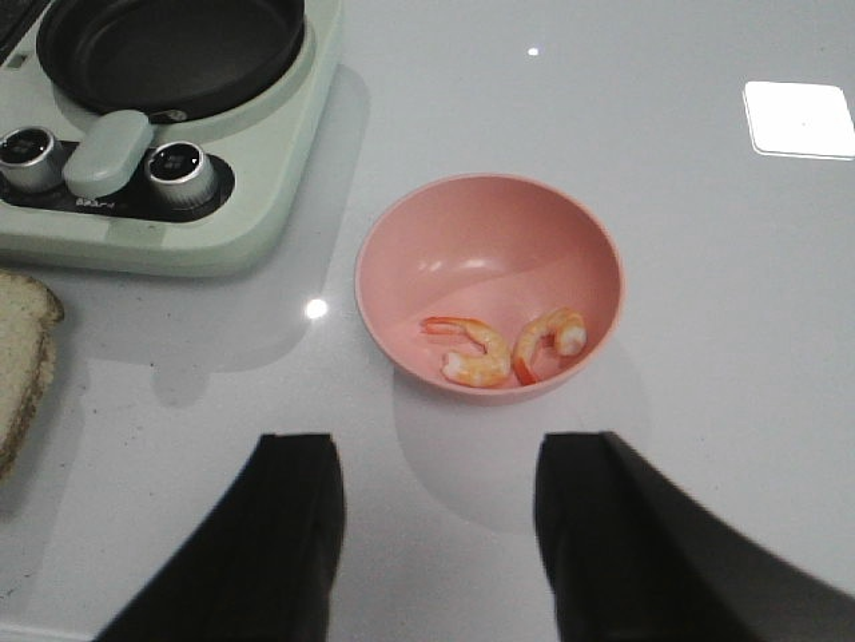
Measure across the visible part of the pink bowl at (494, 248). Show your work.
Actual size ≈ 13.1 cm
Edges: (364, 243), (615, 327)
Size in the image = √((615 − 364)² + (327 − 243)²) = 265 px
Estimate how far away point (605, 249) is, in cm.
33.3
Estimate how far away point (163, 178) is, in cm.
33.7
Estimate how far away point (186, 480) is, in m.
0.332
